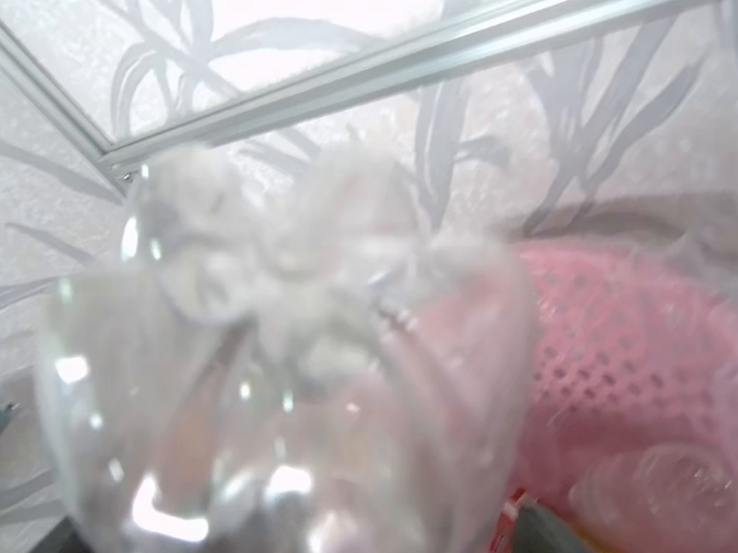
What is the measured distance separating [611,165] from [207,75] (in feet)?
1.304

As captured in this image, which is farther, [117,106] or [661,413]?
[117,106]

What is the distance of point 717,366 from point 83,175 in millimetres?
718

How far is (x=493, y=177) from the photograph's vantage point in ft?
1.592

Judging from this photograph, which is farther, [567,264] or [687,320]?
[567,264]

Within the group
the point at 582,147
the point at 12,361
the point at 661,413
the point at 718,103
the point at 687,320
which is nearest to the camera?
the point at 687,320

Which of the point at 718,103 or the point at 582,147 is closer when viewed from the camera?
the point at 718,103

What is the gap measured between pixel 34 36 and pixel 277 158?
33.7 centimetres

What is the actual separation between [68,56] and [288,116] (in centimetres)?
31.1

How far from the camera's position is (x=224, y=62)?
19.03 inches

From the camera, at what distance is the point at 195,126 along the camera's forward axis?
570 mm

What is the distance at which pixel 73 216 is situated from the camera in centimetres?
65.1

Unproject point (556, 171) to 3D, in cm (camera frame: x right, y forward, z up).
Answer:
(16.0, 45.6, 8.8)

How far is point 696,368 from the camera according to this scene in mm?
337

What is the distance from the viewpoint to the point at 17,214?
1.948 feet

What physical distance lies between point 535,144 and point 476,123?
0.052 meters

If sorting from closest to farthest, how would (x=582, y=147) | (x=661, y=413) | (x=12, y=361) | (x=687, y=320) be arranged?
1. (x=687, y=320)
2. (x=661, y=413)
3. (x=582, y=147)
4. (x=12, y=361)

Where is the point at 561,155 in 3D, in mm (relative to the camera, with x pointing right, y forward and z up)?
(160, 442, 98)

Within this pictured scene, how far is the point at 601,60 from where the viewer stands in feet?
1.207

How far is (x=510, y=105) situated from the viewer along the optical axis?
1.375 feet

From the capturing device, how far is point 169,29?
47.1 cm

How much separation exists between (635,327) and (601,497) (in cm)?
15.1

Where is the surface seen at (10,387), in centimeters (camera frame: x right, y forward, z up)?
(-47.7, 60.7, -13.8)
